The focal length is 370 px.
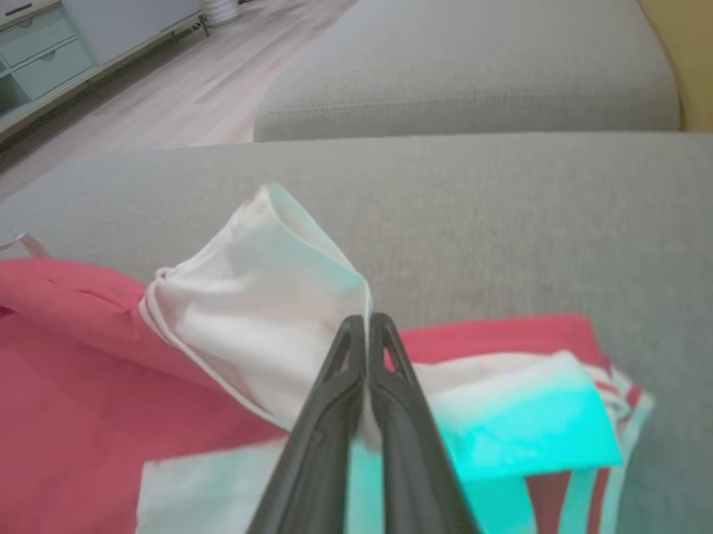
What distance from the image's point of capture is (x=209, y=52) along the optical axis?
242.2 cm

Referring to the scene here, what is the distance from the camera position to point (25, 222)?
0.360 m

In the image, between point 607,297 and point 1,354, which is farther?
point 1,354

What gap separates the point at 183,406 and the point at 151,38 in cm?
288.1

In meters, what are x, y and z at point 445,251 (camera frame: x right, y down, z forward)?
(0.047, -0.008, 0.193)

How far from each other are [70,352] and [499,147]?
0.302m

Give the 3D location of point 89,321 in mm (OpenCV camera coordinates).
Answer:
(-125, 26, 169)

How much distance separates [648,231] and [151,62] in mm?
3185

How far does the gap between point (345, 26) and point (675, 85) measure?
508mm

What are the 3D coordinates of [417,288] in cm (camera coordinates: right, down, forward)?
(3.0, 1.1, 17.9)

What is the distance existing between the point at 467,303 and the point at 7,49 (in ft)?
8.009

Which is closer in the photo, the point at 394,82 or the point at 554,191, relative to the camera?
the point at 554,191

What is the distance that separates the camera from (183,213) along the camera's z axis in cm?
28.8

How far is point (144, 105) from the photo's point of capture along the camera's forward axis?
1908 millimetres

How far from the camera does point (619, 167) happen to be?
0.730 ft

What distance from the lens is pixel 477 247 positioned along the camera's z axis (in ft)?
0.627

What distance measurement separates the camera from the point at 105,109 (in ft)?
6.641

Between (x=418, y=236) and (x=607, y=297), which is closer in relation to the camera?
(x=607, y=297)

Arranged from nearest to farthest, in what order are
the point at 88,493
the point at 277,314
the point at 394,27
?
the point at 277,314 → the point at 88,493 → the point at 394,27

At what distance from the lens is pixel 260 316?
10.9 cm

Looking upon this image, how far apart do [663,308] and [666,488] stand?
0.073 meters

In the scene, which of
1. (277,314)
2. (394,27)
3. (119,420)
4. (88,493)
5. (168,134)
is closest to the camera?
(277,314)

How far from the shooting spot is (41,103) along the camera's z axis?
182.0cm
